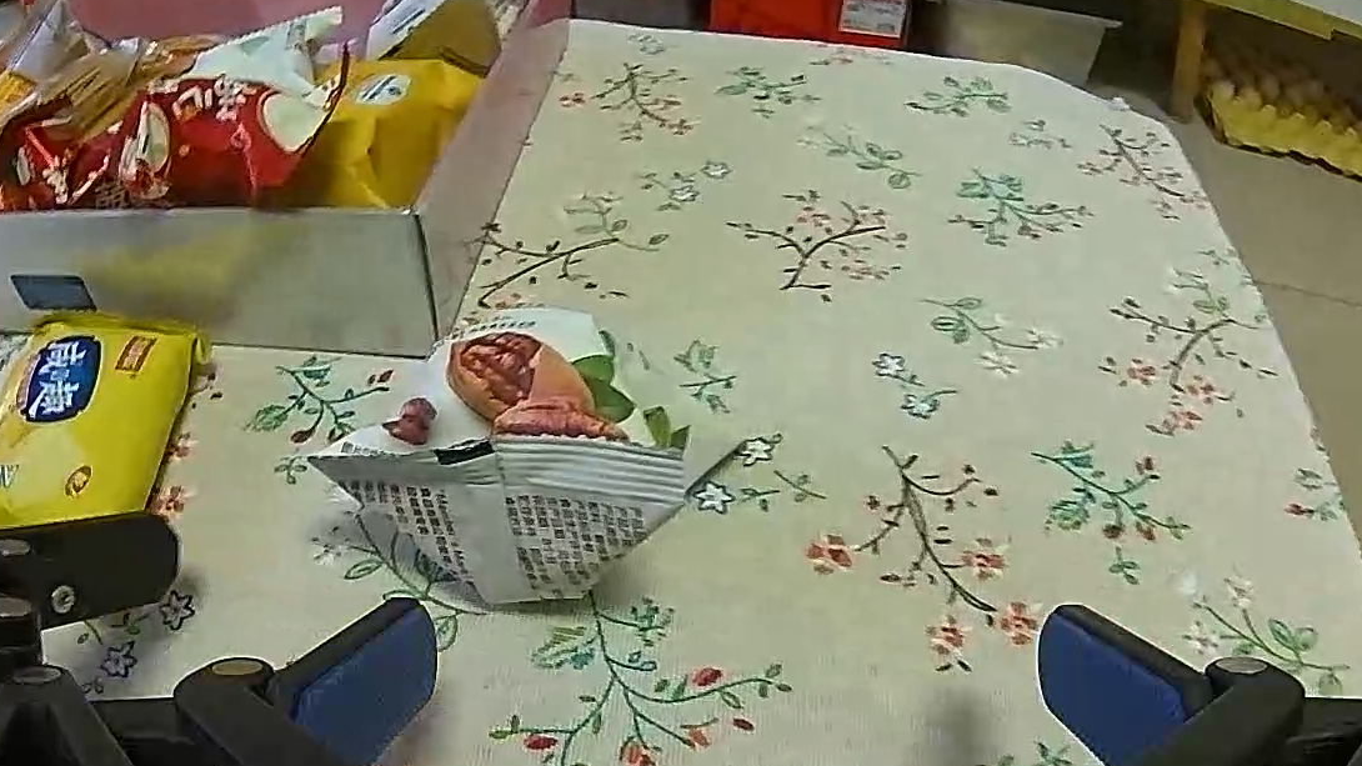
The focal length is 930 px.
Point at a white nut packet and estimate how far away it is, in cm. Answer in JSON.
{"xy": [525, 517], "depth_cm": 16.2}
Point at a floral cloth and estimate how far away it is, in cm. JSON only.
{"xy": [976, 325], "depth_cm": 26.1}
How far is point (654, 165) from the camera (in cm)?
30.5
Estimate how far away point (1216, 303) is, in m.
0.278
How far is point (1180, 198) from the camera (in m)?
0.326
